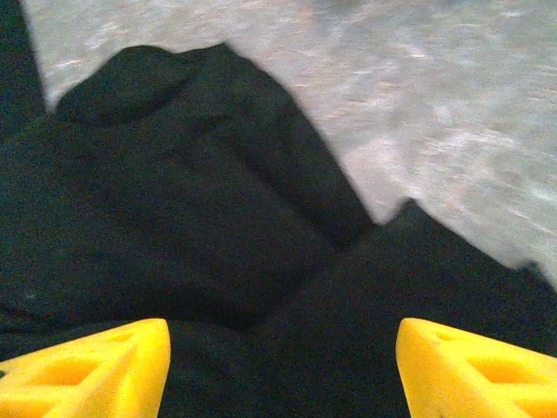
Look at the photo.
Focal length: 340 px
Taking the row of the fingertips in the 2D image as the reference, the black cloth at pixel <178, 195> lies above it.
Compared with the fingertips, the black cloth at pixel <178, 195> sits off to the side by 6.5 cm left.
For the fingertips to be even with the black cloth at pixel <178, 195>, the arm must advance 12.5 cm.
